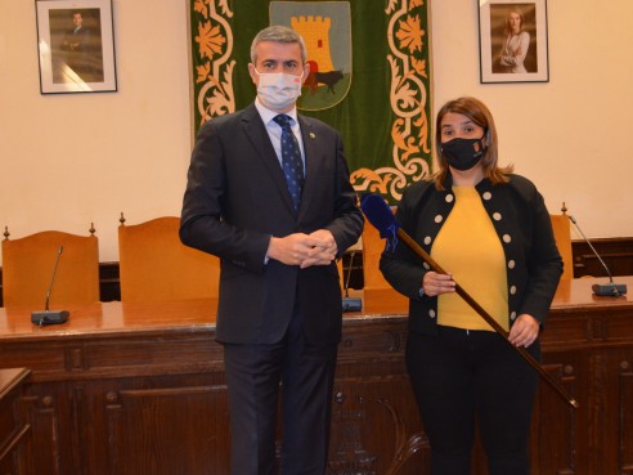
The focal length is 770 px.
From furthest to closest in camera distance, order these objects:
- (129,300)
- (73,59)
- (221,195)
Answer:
(73,59), (129,300), (221,195)

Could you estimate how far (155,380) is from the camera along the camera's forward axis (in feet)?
8.31

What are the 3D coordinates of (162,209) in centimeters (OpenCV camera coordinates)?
(-96, -18, 488)

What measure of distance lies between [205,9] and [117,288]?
1.80 m

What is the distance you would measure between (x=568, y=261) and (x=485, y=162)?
1.97m

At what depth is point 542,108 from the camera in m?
4.91

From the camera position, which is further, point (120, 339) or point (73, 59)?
point (73, 59)

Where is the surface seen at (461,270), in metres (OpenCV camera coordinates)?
(0.40, 0.09, 2.09)

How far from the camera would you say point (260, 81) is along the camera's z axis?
2045 mm

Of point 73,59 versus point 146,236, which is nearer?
point 146,236

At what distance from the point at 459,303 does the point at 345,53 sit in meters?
3.03

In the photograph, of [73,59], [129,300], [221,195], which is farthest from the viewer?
[73,59]

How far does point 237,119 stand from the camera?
2.04 m

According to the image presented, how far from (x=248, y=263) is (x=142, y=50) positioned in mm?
3241

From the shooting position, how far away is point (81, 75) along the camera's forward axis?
4764mm

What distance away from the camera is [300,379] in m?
2.03

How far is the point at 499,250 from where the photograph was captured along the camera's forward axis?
6.80 ft

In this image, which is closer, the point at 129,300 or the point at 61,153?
the point at 129,300

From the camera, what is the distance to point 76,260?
3.97 m

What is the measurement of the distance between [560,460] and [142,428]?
1.44 m

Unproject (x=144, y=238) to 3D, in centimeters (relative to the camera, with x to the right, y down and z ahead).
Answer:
(-83, 1, 378)

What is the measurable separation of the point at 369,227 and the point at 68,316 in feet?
5.43

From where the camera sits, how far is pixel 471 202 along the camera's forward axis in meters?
2.14
